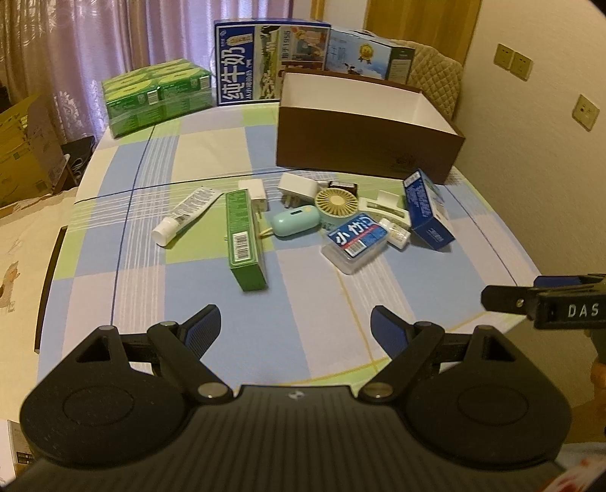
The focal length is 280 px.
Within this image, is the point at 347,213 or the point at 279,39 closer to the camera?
the point at 347,213

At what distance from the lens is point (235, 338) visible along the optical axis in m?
0.290

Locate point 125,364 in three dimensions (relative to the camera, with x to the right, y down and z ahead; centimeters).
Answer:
(-4.8, 3.5, 6.4)

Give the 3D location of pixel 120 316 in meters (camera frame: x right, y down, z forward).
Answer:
(-0.212, 0.091, 0.285)

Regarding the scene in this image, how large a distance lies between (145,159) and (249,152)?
212 mm

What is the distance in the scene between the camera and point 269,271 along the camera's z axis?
1.155ft

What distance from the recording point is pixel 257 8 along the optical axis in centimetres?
115.8

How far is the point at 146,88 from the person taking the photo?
507mm

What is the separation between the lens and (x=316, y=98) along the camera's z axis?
0.620 meters

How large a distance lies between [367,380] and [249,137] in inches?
19.62

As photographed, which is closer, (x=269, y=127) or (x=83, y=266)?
(x=83, y=266)

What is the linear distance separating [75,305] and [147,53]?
1457mm

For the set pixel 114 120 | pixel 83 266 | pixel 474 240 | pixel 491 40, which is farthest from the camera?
pixel 491 40

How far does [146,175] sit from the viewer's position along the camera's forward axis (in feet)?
1.500

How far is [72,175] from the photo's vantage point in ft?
3.587

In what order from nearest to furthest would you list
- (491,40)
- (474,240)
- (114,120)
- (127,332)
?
(127,332) → (474,240) → (114,120) → (491,40)

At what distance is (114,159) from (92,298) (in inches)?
12.97

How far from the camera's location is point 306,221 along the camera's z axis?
0.383 m

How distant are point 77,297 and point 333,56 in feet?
2.720

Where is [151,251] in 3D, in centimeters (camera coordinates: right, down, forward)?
(-19.9, 1.4, 35.3)

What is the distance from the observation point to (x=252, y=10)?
1.120 m

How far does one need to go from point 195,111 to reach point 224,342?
1.893ft
